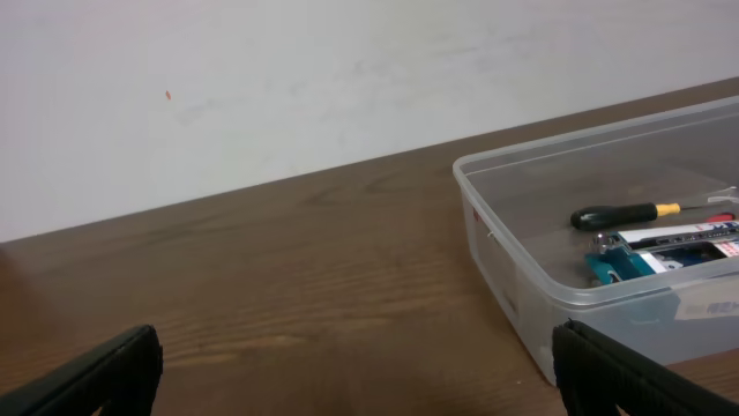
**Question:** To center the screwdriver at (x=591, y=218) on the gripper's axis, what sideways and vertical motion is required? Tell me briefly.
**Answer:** Move 21.7 cm right and 9.9 cm down.

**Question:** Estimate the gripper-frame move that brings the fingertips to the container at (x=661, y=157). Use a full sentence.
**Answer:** Move the gripper 28.7 cm right, 4.4 cm down and 28.2 cm forward.

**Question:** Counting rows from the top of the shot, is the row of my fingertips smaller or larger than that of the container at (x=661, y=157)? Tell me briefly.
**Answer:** The row number is larger for the fingertips.

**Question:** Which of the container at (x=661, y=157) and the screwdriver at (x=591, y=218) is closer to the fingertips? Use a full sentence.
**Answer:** Of the screwdriver at (x=591, y=218) and the container at (x=661, y=157), the fingers are closer to the screwdriver.

